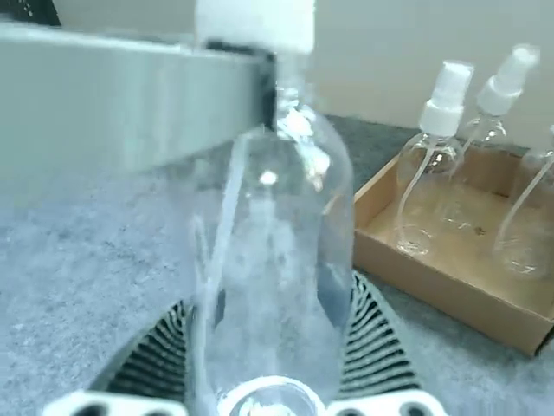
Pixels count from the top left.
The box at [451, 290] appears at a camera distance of 0.250 m.
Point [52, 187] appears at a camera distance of 0.435 m.
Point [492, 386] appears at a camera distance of 0.230 m.
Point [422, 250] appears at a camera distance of 0.319 m.
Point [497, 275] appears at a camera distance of 0.294 m.
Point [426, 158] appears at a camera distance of 0.264 m.
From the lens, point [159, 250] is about 0.342 m away.
